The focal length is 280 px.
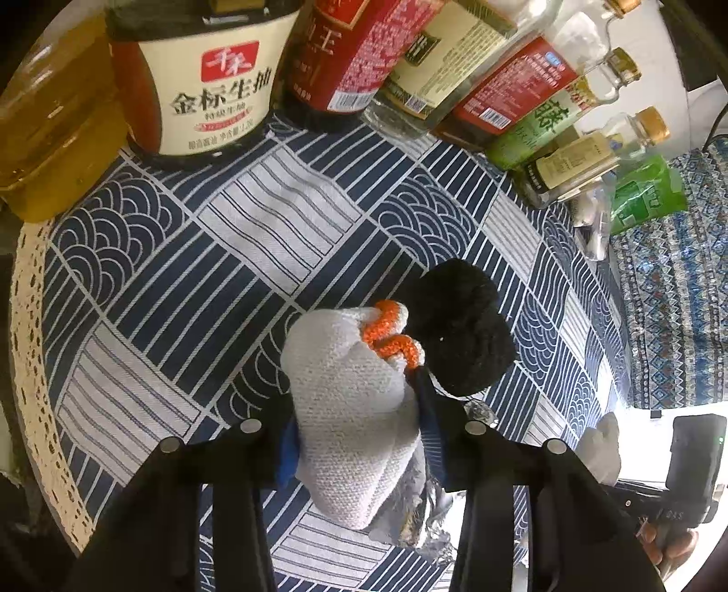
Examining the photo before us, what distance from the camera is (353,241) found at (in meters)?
0.166

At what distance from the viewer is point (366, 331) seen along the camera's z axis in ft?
0.358

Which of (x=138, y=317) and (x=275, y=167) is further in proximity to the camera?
(x=275, y=167)

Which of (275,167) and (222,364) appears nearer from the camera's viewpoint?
(222,364)

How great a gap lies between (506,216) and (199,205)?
259mm

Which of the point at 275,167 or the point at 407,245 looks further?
the point at 407,245

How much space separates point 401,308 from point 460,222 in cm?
12.7

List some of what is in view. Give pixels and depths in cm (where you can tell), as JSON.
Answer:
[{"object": "silver foil wrapper", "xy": [419, 524], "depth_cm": 10.0}, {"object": "blue patterned tablecloth", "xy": [182, 283], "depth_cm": 12.2}, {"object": "yellow oil bottle", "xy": [50, 128]}, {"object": "soy sauce jug", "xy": [200, 82]}, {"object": "green packet", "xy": [646, 191]}, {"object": "orange cuff", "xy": [382, 323], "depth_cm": 11.2}]

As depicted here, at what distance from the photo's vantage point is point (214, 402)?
0.391 ft

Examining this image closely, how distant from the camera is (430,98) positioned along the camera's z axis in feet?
0.488

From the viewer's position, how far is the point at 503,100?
163 millimetres

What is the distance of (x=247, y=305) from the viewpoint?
0.135 m

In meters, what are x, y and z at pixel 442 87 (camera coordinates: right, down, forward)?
(0.050, -0.141, 0.138)

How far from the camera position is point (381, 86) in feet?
0.495

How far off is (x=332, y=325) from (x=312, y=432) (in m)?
0.039

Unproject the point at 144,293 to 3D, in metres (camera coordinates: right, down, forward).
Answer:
(-0.113, -0.006, 0.111)

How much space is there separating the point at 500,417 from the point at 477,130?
24.8cm

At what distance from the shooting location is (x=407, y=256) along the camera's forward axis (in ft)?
0.596
